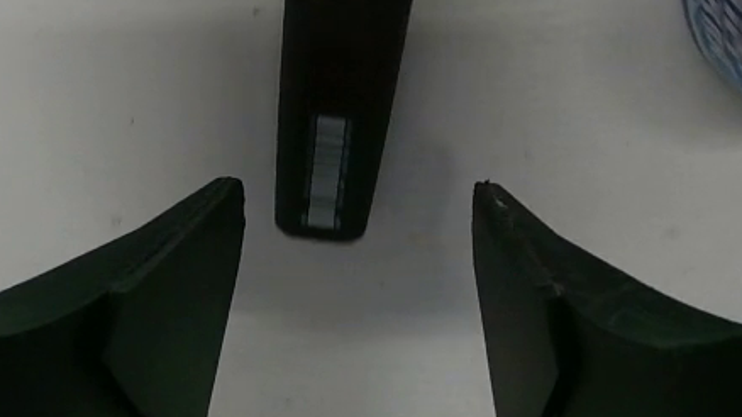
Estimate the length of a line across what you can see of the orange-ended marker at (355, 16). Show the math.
Physical size ≈ 2.5 cm
Endpoints: (285, 7), (406, 23)
Apparent size = sqrt((406 - 285)^2 + (23 - 7)^2) = 122 px
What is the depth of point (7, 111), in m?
0.166
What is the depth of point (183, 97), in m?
0.163
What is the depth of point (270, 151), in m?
0.169
